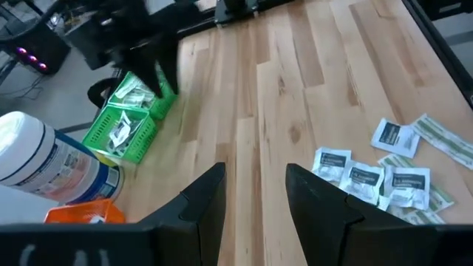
Prompt: If the wrist camera were aimed at the white alcohol pad packet at (x=362, y=176), which way should it pan to aim at the green-and-white strip at (x=434, y=133), left or right?
Response: Right.

Prompt: If the green-and-white strip at (x=434, y=133) were pushed sideways until it fit snugly against the white alcohol pad packet at (x=362, y=176), which way would it travel in the photo, right or left?
Response: Left.

Prompt: Which side of the photo is the square white packet at (x=396, y=139) on, left or right?
Response: Right.

